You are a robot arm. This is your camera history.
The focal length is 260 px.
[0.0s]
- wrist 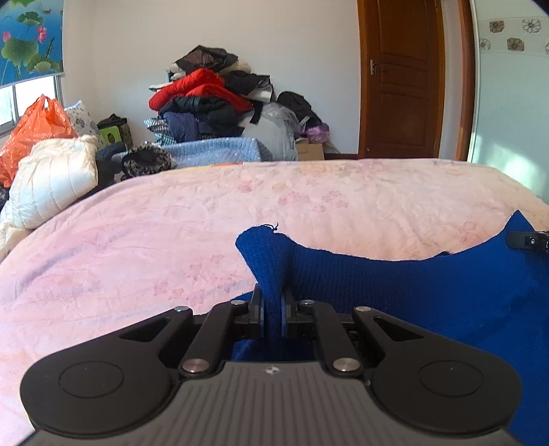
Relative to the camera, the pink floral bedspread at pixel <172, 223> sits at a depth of 396mm.
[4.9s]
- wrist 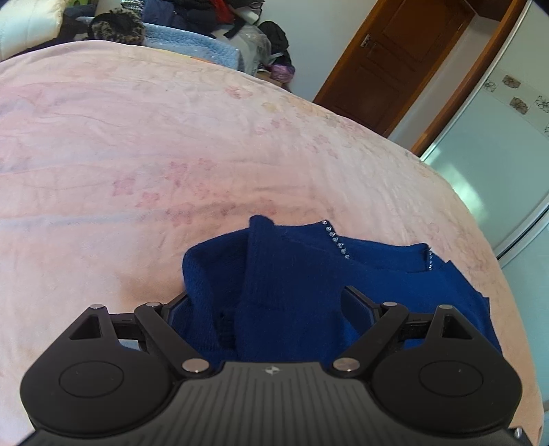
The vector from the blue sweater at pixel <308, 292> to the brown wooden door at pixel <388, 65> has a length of 2495mm.
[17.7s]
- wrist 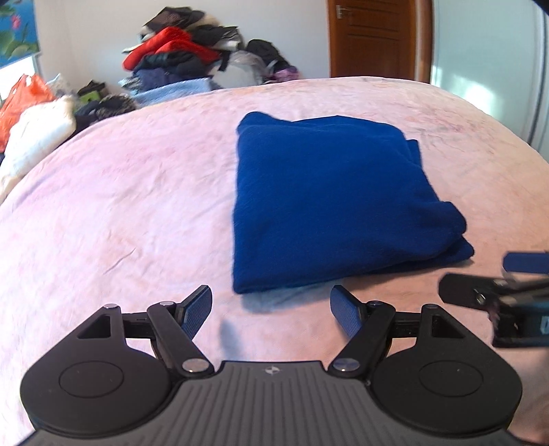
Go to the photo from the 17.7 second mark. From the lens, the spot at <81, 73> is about 1799mm away.
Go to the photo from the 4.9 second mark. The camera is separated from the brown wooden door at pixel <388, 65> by 1830mm.
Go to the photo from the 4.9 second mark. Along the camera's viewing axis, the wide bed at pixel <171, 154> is 213mm out.
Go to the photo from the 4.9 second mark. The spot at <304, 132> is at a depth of 391mm.
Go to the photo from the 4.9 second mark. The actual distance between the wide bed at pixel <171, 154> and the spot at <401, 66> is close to 2521mm.
